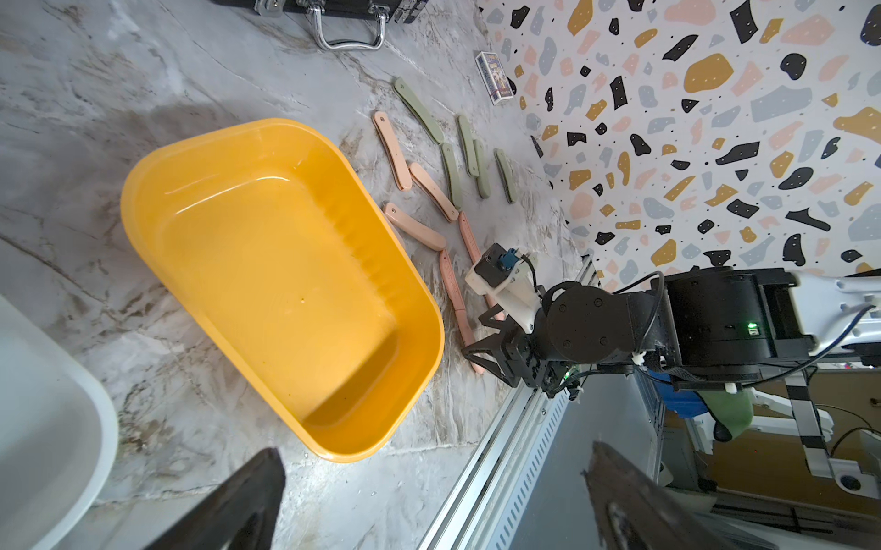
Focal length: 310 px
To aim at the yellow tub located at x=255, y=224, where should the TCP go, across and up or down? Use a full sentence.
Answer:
The gripper is lined up with the yellow tub once it moves 15.7 centimetres to the left and 1.1 centimetres up.
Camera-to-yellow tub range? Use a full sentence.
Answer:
The yellow tub appears at a camera distance of 27.0 centimetres.
